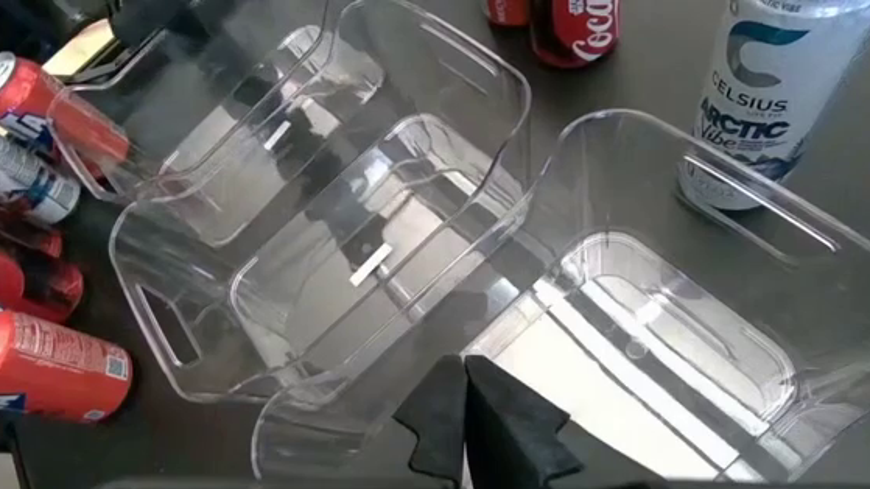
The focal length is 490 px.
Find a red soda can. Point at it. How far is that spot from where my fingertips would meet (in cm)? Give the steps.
Where the fingertips would meet: pixel (464, 367), depth ≈ 10.9 cm
Red soda can: pixel (0, 358), depth ≈ 31.1 cm
Forward = object depth - fingertip depth = 31.1 - 10.9 = 20.2 cm
Right of the fingertips ≈ -27.7 cm
Down from the fingertips ≈ 3.0 cm
Total distance = √(forward² + right² + down²) = √(20.2² + (-27.7)² + 3.0²) = 34.4 cm
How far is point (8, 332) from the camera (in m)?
0.32
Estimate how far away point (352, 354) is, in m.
0.35
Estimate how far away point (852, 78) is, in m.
0.31
